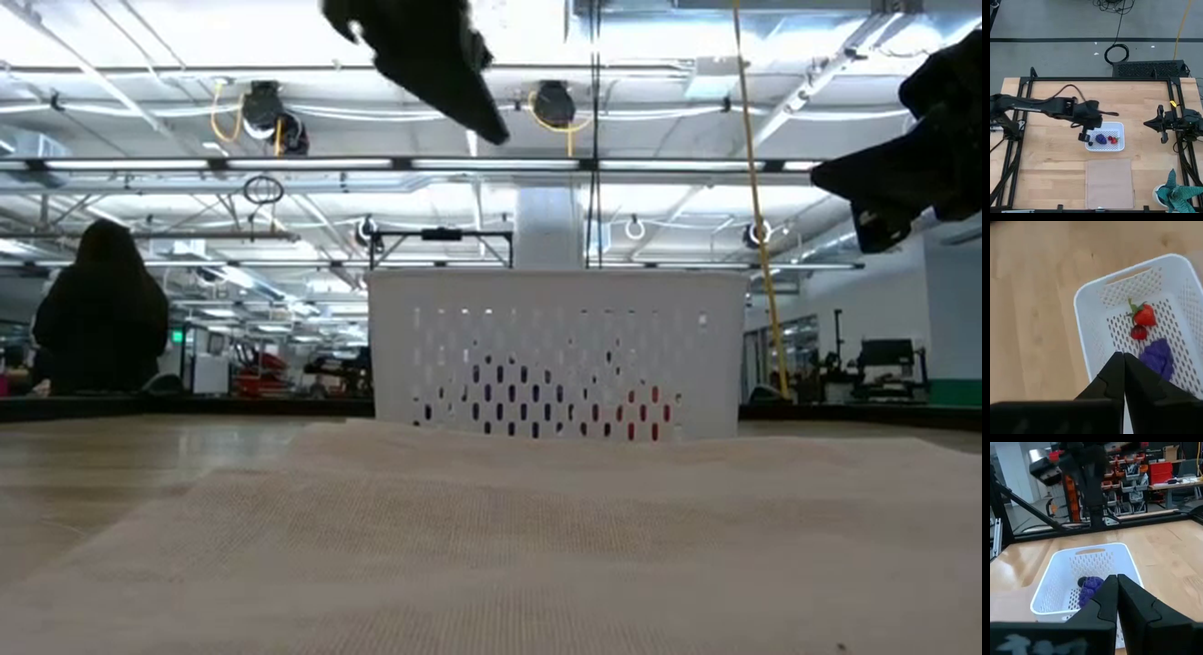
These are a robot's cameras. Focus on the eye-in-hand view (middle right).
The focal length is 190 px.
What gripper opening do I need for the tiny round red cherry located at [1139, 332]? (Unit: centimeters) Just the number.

2.3

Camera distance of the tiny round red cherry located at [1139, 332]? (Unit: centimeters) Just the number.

27.6

